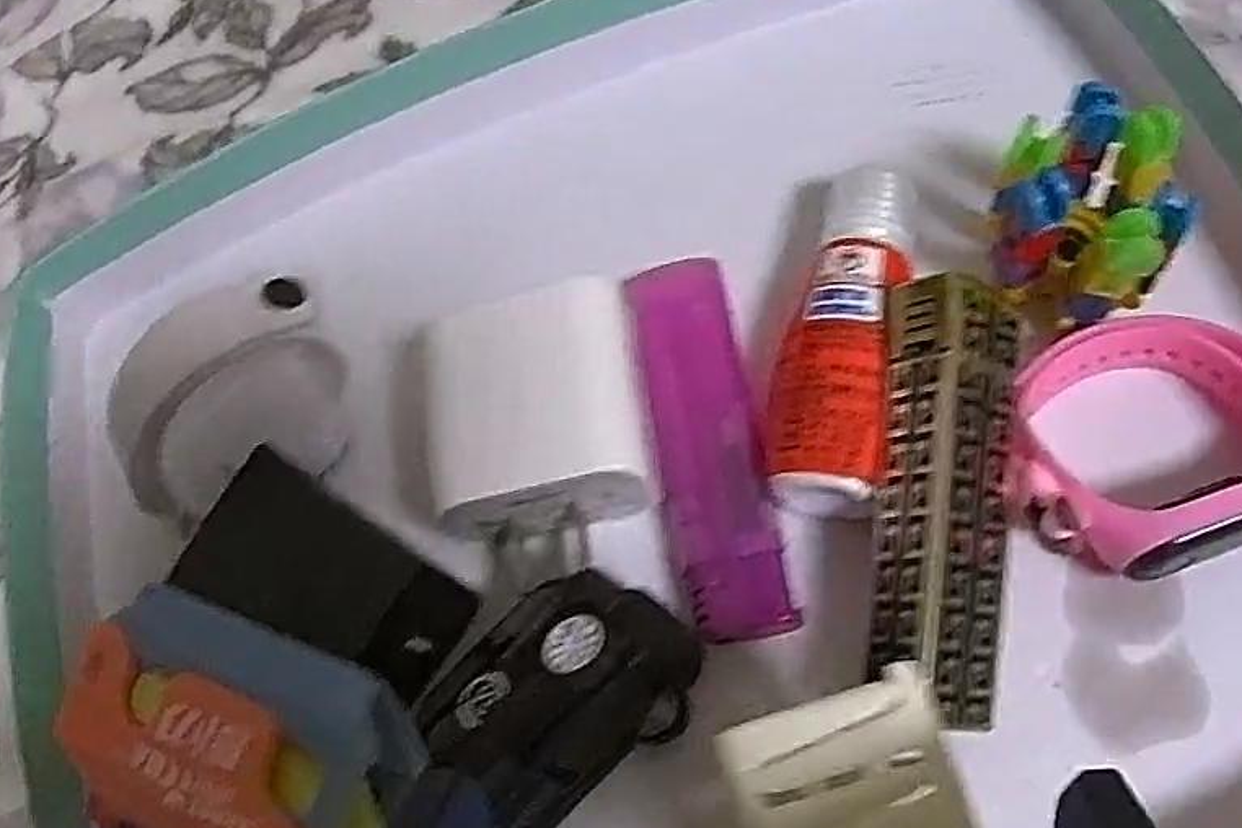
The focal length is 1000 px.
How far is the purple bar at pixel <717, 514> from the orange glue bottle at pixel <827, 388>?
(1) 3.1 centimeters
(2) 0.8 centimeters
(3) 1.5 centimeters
(1) 3.1 centimeters

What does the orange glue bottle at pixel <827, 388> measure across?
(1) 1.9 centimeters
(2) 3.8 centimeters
(1) 1.9 centimeters

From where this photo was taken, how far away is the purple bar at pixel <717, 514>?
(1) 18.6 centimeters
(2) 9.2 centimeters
(1) 18.6 centimeters

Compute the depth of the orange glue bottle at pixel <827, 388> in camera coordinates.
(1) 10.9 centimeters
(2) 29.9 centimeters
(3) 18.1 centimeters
(3) 18.1 centimeters

